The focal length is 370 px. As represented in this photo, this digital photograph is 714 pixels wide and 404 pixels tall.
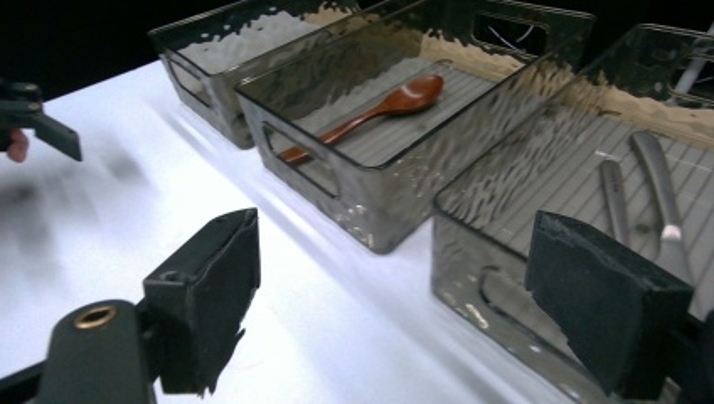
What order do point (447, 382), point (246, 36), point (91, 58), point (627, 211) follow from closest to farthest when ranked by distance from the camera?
1. point (447, 382)
2. point (627, 211)
3. point (246, 36)
4. point (91, 58)

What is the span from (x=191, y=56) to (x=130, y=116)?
0.10 m

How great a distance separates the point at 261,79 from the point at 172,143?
0.14 m

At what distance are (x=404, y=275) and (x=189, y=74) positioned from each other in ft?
0.92

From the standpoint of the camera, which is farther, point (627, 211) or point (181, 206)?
point (181, 206)

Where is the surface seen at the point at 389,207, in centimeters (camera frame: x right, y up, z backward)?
(2.0, -0.3, -21.5)

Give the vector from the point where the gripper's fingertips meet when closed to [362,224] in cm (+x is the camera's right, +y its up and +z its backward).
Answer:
(-0.5, -0.8, -12.0)

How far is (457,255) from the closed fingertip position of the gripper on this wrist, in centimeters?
7.5

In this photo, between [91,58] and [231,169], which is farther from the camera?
[91,58]

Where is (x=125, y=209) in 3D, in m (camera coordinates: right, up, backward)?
(-0.194, -0.006, -0.306)

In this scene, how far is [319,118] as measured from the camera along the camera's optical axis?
13.60 inches

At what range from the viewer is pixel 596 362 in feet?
0.23

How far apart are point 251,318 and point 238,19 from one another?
0.36m

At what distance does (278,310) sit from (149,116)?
0.31 metres

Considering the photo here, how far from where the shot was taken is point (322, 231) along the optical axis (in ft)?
0.86

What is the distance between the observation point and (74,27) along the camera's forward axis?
0.53 metres

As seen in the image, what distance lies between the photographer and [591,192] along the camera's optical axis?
10.25 inches

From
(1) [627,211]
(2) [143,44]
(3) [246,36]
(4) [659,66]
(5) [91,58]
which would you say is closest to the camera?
(1) [627,211]

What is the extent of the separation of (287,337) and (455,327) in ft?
0.31

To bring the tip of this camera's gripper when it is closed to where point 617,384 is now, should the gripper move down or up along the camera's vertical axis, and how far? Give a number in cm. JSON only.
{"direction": "down", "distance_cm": 2.7}

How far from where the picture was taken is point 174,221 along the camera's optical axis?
288mm

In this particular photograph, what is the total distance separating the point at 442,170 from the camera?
23.7cm

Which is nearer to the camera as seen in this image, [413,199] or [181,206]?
[413,199]

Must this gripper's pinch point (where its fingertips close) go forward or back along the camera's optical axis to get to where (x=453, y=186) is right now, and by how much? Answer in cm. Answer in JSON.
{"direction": "forward", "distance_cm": 6.6}

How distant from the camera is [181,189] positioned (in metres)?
0.32

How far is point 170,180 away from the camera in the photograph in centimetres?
32.6

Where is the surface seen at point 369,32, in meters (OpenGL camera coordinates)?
(0.012, 0.157, -0.338)
